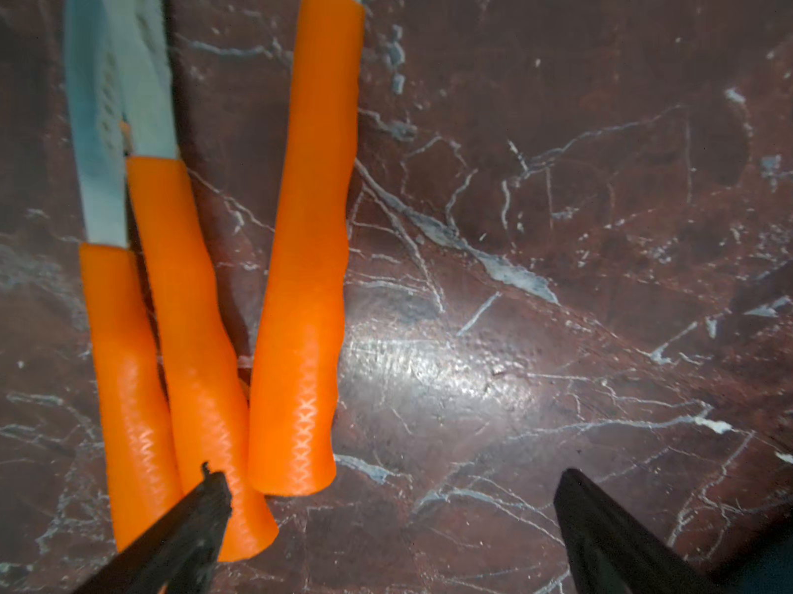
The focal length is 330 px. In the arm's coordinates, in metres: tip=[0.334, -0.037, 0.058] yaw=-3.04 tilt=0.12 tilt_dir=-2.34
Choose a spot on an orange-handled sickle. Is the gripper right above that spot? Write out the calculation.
Orange-handled sickle: pixel (207, 399)
Going straight down, the gripper lands at: (384, 387)
Gap right in the picture ≈ -0.060 m
Gap up in the picture ≈ 0.008 m (measured parallel to the ground, though from here the point appears below the landing spot)
Picture right, in the arm's axes = (cos(yaw), sin(yaw)) = (cos(-3.04), sin(-3.04)) = (-0.995, -0.101)
Picture up, in the arm's axes = (-sin(yaw), cos(yaw)) = (0.101, -0.995)
Move = gap right × picture right + gap up × picture up = -0.060 × (-0.995, -0.101) + 0.008 × (0.101, -0.995) = (0.061, -0.002) m
Goal = tip + move = (0.334, -0.037) + (0.061, -0.002) = (0.395, -0.039) m
Distance to move = √(0.061² + (-0.002)²) = 0.061 m
Lined up (within 0.02 m)? 0.061 ≥ 0.02, so no
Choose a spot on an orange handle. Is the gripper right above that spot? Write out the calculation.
Orange handle: pixel (300, 339)
Going straight down, the gripper lands at: (384, 387)
Gap right in the picture ≈ -0.027 m
Gap up in the picture ≈ 0.031 m
Picture right, in the arm's axes = (cos(yaw), sin(yaw)) = (cos(-3.04), sin(-3.04)) = (-0.995, -0.101)
Picture up, in the arm's axes = (-sin(yaw), cos(yaw)) = (0.101, -0.995)
Move = gap right × picture right + gap up × picture up = -0.027 × (-0.995, -0.101) + 0.031 × (0.101, -0.995) = (0.030, -0.028) m
Goal = tip + move = (0.334, -0.037) + (0.030, -0.028) = (0.364, -0.065) m
Distance to move = √(0.030² + (-0.028)²) = 0.041 m
Lined up (within 0.02 m)? 0.041 ≥ 0.02, so no
